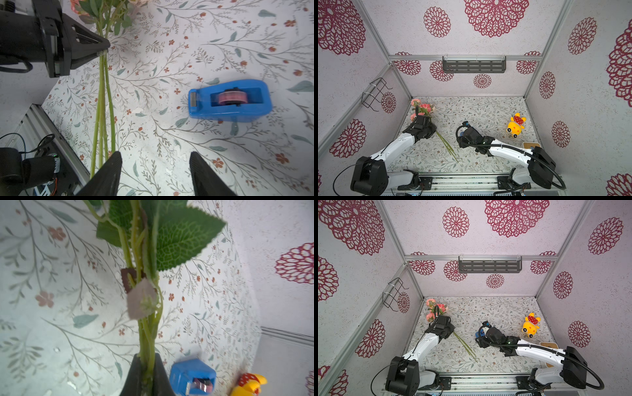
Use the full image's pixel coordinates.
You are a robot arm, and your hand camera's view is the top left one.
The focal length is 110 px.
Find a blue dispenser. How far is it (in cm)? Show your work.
Position in the image: (200, 112)
Opposite edges: (228, 82), (231, 120)
Size in pixels = sqrt((231 - 228)^2 + (120 - 82)^2) = 38 px
Actual size: about 6.2 cm
Depth = focal length * actual size / size in pixels = 110 * 6.2 / 38 = 17.9 cm
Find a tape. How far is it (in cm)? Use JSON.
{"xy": [232, 98], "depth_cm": 16.6}
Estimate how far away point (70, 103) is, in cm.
38.0
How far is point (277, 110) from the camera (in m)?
0.185
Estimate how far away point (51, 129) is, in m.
0.374
